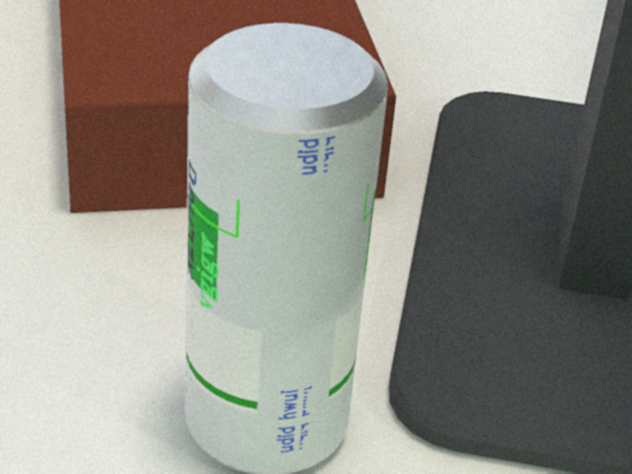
Tell me the distance from the viewpoint to the can at pixel (277,241). Give it in centimetres. Answer: 35.1
The spot at pixel (560,61) further away than the spot at pixel (589,303)? Answer: yes
Depth reading at the spot at pixel (202,325) (centimetres)? Answer: 38.2
